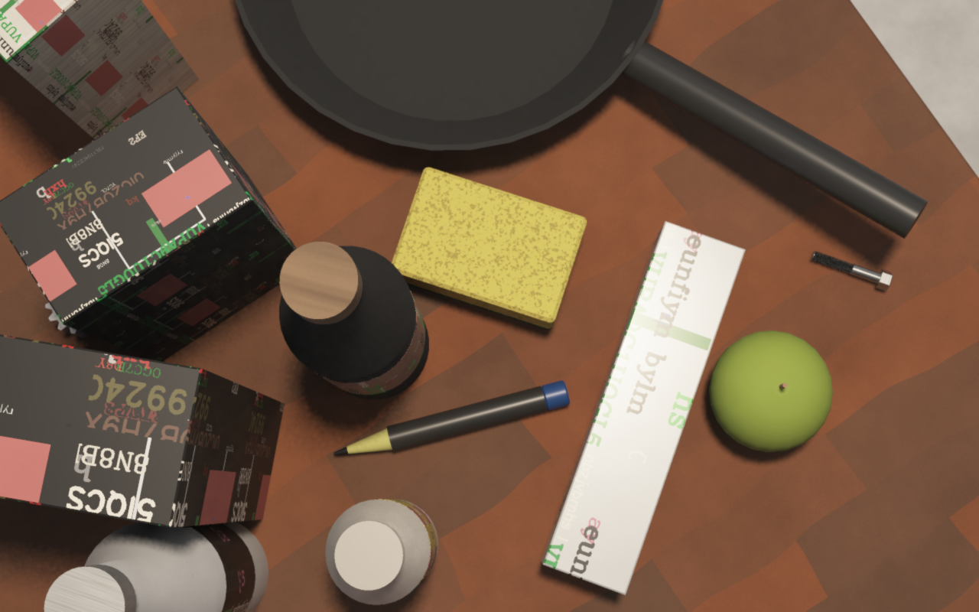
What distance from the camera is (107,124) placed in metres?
0.746

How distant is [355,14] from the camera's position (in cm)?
79.0

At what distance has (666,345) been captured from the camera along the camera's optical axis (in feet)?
2.383

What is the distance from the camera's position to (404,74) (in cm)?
78.5

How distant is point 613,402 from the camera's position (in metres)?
0.723

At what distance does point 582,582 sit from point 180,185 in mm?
306

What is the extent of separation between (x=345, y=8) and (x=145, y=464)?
335 millimetres

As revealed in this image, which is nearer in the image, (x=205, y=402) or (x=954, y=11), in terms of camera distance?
(x=205, y=402)

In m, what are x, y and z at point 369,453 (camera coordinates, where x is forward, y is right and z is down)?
(0.761, -0.065, 0.079)

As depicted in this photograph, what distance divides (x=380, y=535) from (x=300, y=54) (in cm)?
28.7

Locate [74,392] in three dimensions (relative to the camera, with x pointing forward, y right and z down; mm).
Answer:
(555, -163, 34)

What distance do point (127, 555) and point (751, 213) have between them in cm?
38.3

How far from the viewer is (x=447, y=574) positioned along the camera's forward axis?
752 millimetres

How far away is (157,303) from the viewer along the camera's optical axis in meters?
0.658

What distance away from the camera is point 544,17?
78.8 cm

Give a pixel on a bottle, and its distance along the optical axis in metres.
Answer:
(352, 320), 0.569 metres

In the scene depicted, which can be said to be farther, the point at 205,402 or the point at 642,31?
the point at 642,31

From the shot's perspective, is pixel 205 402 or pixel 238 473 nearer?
pixel 205 402
